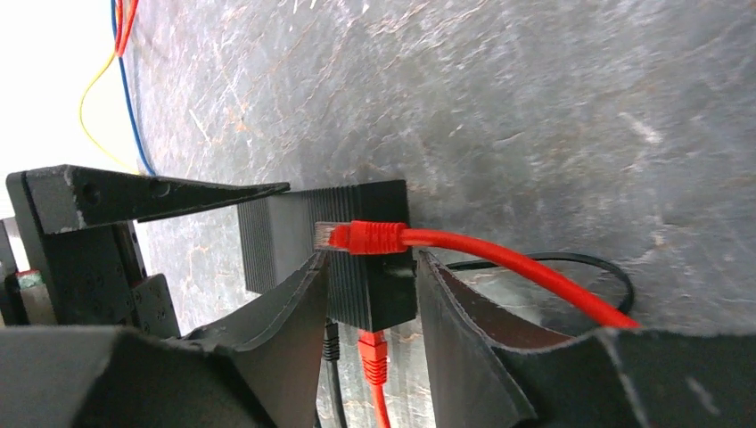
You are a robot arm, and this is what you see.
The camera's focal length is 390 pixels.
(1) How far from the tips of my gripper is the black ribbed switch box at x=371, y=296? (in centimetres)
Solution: The fingertips are 2.5 centimetres from the black ribbed switch box at x=371, y=296.
